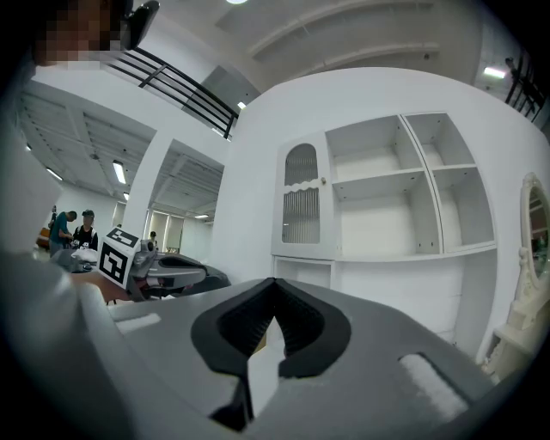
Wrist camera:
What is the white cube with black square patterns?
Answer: It is a cube with fiducial markers on its faces.
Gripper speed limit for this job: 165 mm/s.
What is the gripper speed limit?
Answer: 165 mm/s
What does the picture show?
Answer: A fisheye view over a grey gripper with black fingers shows a white shelving cabinet against a white wall, with people in a large room on the left.
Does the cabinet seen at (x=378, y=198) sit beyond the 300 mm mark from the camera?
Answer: Yes
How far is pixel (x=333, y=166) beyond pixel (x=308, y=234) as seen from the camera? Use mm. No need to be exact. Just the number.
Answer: 115
